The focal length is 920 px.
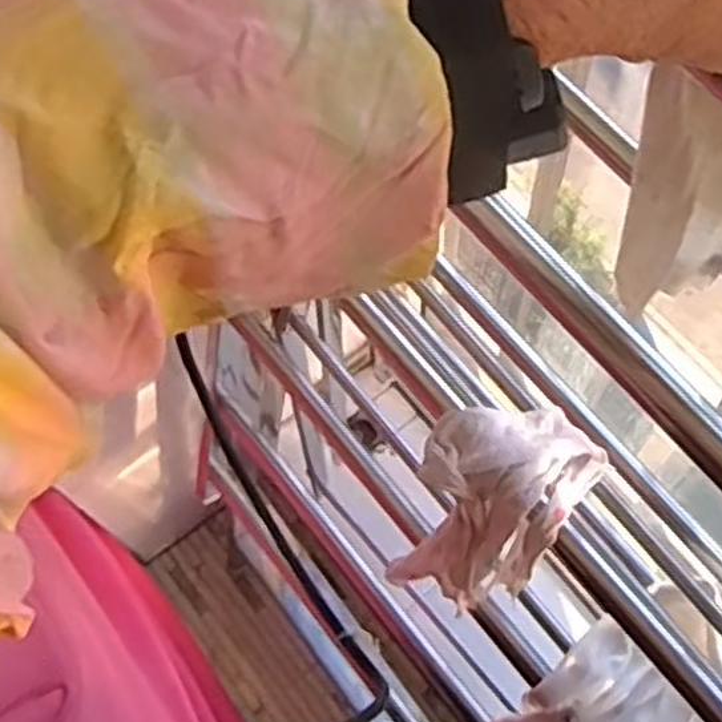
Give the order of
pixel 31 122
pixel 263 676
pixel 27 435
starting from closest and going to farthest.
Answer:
pixel 31 122
pixel 27 435
pixel 263 676

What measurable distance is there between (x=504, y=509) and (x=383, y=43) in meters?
0.356

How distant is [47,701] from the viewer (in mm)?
500

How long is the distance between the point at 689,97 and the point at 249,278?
0.212m

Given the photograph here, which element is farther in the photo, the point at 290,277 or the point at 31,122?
the point at 290,277

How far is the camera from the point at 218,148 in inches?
7.52

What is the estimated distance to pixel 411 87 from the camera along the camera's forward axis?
0.199 m

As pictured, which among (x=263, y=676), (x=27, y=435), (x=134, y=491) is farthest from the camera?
(x=263, y=676)

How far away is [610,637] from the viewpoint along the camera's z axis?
0.586 meters

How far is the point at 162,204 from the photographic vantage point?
7.41 inches

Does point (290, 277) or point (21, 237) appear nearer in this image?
point (21, 237)

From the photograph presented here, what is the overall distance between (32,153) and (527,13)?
114mm

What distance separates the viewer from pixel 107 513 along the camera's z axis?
114.3 cm

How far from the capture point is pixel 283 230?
0.208 meters

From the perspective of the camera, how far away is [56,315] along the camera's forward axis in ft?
0.664

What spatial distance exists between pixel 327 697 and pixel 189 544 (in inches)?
11.67

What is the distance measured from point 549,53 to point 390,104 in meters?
0.049

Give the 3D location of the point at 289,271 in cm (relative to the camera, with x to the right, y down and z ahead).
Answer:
(-1.7, -2.1, 22.4)

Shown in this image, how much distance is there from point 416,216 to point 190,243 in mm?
52

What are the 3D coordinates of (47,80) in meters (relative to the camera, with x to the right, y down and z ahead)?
(-0.060, -0.054, 0.186)

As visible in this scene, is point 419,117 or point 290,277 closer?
point 419,117

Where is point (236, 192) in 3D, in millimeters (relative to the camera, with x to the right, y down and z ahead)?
(-26, -36, 198)

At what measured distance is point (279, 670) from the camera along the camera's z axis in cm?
128.0
